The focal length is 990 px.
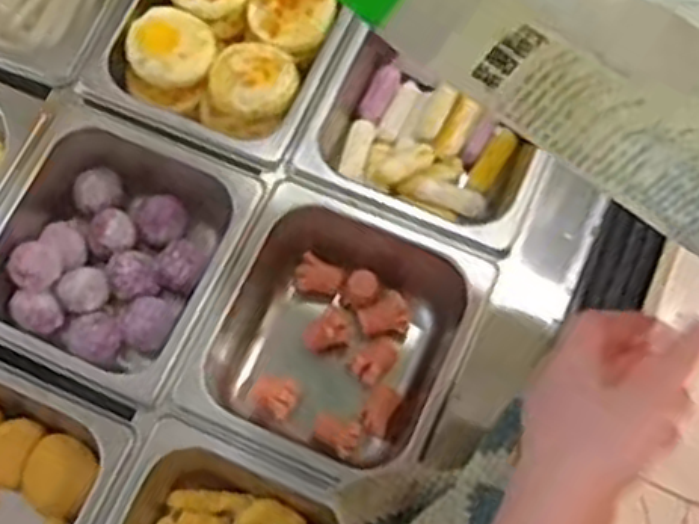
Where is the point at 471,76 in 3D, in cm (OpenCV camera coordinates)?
(5.5, -8.6, 47.5)

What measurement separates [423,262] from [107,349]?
215 mm

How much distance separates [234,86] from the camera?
26.69 inches

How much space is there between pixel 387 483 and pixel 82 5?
43.1 centimetres

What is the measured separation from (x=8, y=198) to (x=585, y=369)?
1.284ft

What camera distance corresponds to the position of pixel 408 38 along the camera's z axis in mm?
478

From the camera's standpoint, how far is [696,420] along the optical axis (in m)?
1.37

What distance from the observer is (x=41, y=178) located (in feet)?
2.17

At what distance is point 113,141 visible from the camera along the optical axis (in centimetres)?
66.2

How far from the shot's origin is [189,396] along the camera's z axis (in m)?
0.59

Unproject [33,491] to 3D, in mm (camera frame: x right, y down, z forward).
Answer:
(-202, 147, 608)

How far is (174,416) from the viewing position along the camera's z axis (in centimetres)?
58.9

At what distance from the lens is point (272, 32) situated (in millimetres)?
707

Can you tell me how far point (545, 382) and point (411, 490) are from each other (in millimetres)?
139

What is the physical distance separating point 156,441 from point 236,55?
0.28m

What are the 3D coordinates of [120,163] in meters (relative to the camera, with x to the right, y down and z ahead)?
(-0.159, -0.068, 0.673)

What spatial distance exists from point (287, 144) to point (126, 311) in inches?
6.23

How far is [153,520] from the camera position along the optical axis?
62.2cm
